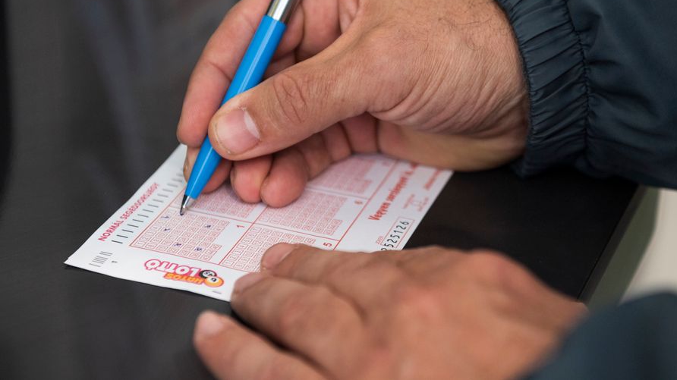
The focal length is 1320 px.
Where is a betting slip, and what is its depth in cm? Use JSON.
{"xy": [254, 228], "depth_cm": 43.8}
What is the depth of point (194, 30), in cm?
55.6
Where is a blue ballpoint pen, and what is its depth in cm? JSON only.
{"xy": [270, 25], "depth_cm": 47.3}
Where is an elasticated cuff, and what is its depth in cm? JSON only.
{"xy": [542, 61], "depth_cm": 45.9}
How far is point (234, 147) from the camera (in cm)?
45.0
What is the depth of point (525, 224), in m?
0.447
